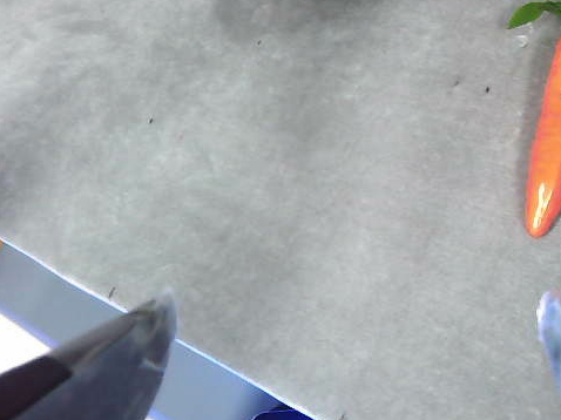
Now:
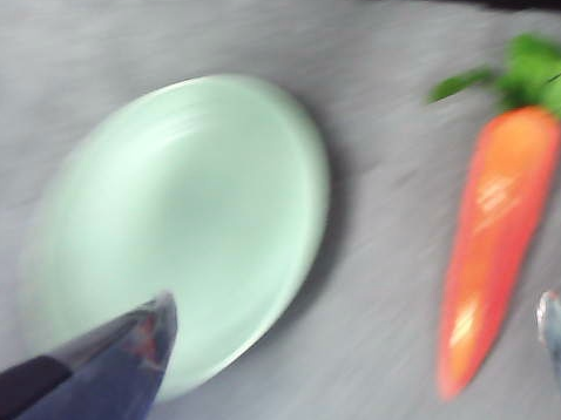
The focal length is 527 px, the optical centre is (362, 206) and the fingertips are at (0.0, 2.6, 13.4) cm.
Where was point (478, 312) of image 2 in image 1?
[555, 177]
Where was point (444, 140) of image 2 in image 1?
[519, 61]
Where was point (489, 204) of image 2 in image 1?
out of view
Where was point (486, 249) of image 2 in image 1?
out of view
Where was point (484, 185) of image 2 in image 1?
[559, 81]
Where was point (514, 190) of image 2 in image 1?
out of view
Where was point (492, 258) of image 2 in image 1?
out of view
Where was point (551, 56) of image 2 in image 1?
out of view
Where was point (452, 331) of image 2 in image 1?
[534, 192]
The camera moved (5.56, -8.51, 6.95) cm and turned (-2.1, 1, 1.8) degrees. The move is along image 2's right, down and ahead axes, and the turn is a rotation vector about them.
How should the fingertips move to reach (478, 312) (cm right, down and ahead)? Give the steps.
Same point in image 1: (555, 177)
Lens distortion: small
Without the rotation = (555, 177) rotated by (2.1, -1, -1.8) degrees = (544, 152)
Parallax in y = 152 - 312 = -160 px
Pixels from centre = 152 - 206 = -54 px
Depth = (focal length * move down - pixels from centre * move ahead) / parallax = (527 * (-8.51) - (-54) * 6.95) / (-160) = (-4484.77 - (-375.3)) / (-160) = -4109.47 / (-160) = 25.7 cm
Right of the camera = (x - centre x) * depth / focal length = (478 - 362) * 25.7 / 527 = 5.7 cm
Down from the camera = (y - centre y) * depth / focal length = (312 - 206) * 25.7 / 527 = 5.2 cm
From the fingertips = (right, down, depth) - fingertips = (5.7, 5.2, 25.7) - (0.0, 2.6, 13.4) = (5.7, 2.6, 12.3) cm
Would the fingertips close on that exact spot? no
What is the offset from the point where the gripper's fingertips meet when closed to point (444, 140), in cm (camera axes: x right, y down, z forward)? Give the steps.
Same point in image 1: (519, 61)
Lens distortion: small
Without the rotation = (519, 61) rotated by (2.1, -1, -1.8) degrees = (506, 36)
Parallax in y = 36 - 140 = -104 px
Pixels from centre = 36 - 206 = -170 px
Depth = (focal length * move down - pixels from centre * move ahead) / parallax = (527 * (-8.51) - (-170) * 6.95) / (-104) = (-4484.77 - (-1181.5)) / (-104) = -3303.27 / (-104) = 31.8 cm
Right of the camera = (x - centre x) * depth / focal length = (444 - 362) * 31.8 / 527 = 4.9 cm
Down from the camera = (y - centre y) * depth / focal length = (140 - 206) * 31.8 / 527 = -4.0 cm
From the fingertips = (right, down, depth) - fingertips = (4.9, -4.0, 31.8) - (0.0, 2.6, 13.4) = (4.9, -6.6, 18.4) cm
Would the fingertips close on that exact spot? no
